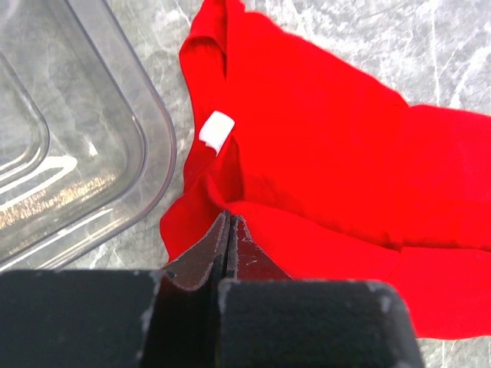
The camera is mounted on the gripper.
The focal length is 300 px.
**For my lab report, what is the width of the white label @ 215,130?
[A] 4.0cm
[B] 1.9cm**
B

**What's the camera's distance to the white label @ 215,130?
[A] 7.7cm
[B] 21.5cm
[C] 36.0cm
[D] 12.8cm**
B

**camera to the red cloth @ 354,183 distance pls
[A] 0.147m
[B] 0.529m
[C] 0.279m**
C

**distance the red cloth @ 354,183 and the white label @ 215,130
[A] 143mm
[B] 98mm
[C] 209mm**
A

